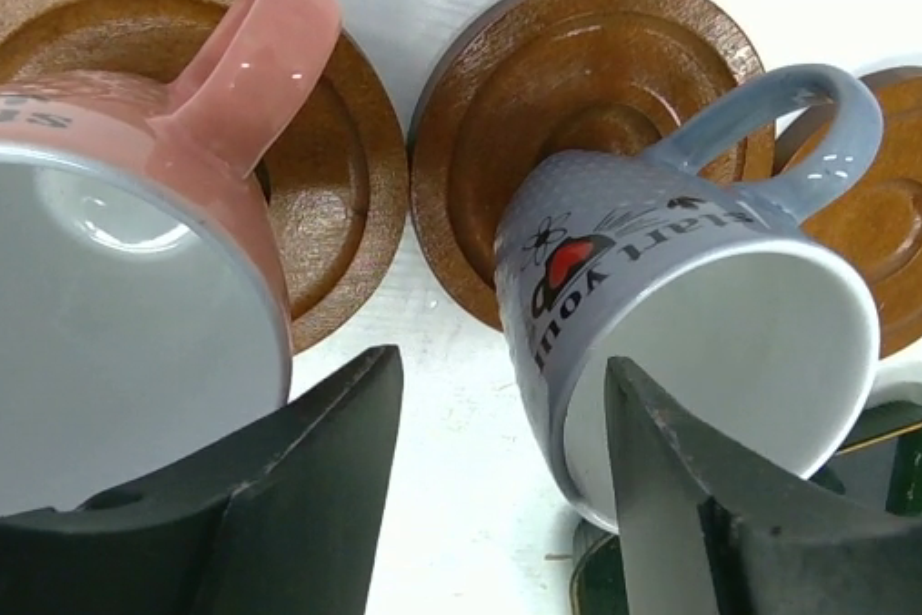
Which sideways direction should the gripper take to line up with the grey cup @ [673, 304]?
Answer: Right.
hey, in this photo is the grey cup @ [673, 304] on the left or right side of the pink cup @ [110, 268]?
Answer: Right.
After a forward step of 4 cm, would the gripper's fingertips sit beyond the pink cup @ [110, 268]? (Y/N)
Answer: Y.
